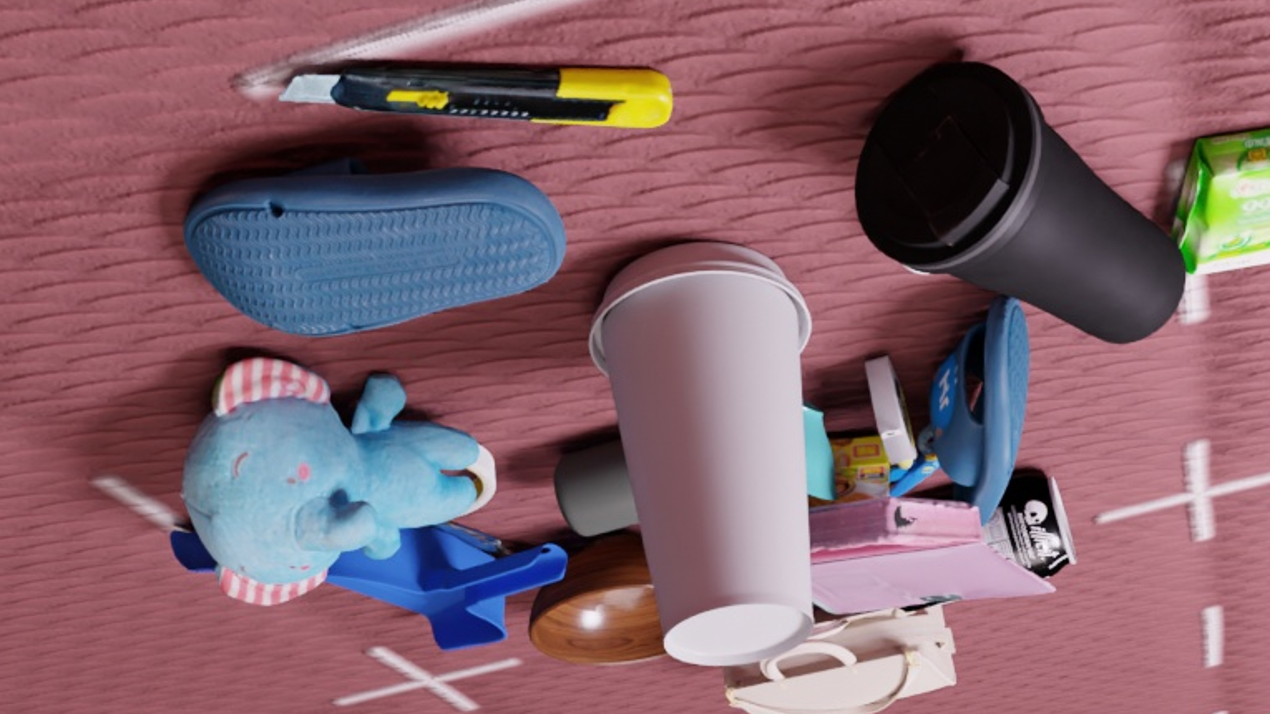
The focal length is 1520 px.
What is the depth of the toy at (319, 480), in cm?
95.1
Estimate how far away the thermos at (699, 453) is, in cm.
86.6
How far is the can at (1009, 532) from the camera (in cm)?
118.5
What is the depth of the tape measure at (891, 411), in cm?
101.1
